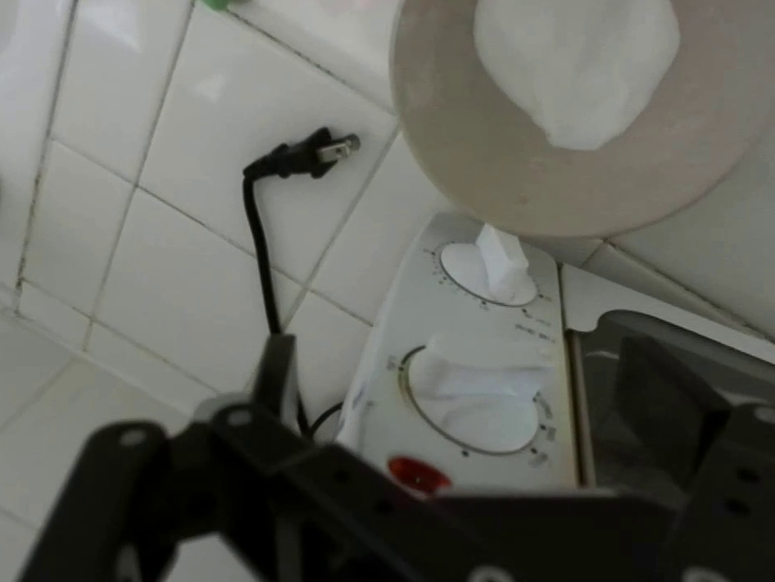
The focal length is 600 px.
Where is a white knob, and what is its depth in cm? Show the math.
Pixel: (487, 265)
Edges: (464, 287), (524, 254)
Size in pixels = √((524 - 464)² + (287 - 254)²) = 68 px
Real size ≈ 2.5 cm
Depth = focal length · real size / size in pixels = 600 · 2.5 / 68 = 22.1 cm
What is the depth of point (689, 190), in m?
0.210
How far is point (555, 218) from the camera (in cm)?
23.2
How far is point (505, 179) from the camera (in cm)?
24.3
